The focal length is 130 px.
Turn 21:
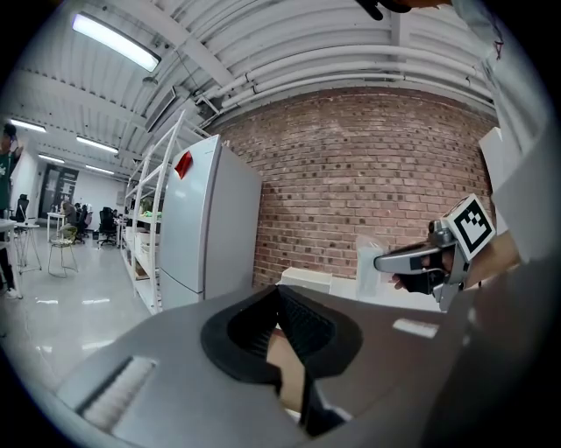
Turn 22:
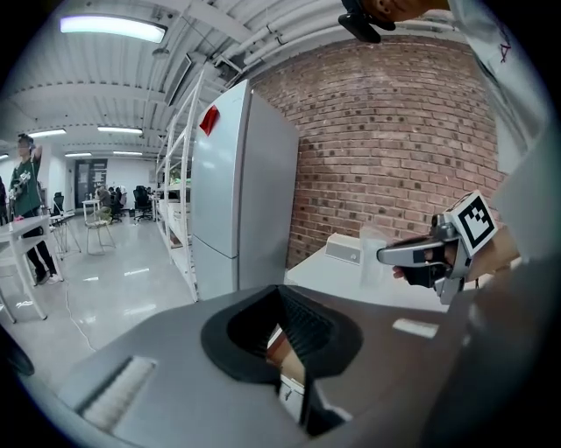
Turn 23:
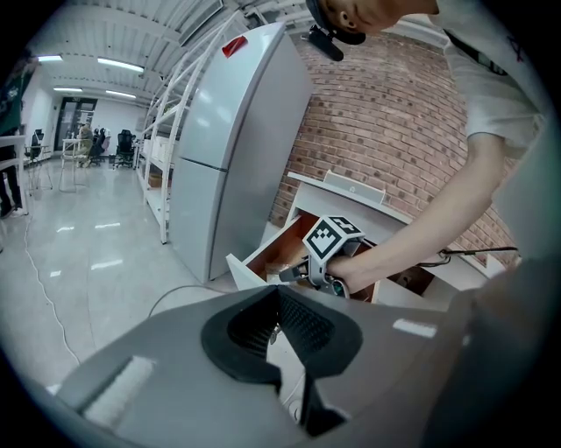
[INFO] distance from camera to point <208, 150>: 49.8 cm
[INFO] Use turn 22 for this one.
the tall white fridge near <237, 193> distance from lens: 54.3 cm
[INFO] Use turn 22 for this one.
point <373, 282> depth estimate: 18.6 cm
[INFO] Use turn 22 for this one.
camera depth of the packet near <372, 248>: 18.5 cm
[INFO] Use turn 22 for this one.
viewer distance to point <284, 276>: 111.4 cm
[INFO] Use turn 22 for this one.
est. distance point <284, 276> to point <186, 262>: 83.0 cm
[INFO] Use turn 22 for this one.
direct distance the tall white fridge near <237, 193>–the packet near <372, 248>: 51.0 cm
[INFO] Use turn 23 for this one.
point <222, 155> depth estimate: 46.4 cm
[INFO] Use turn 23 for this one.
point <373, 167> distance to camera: 69.1 cm
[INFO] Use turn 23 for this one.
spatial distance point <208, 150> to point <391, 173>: 101.5 cm
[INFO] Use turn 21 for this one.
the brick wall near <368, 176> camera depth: 83.0 cm
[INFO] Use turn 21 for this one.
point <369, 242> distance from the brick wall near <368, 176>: 89.9 cm
